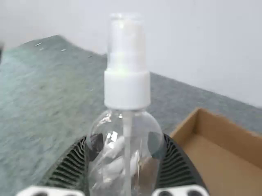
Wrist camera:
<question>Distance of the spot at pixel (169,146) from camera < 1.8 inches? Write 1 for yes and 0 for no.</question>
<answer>0</answer>
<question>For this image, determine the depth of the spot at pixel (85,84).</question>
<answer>about 477 millimetres</answer>
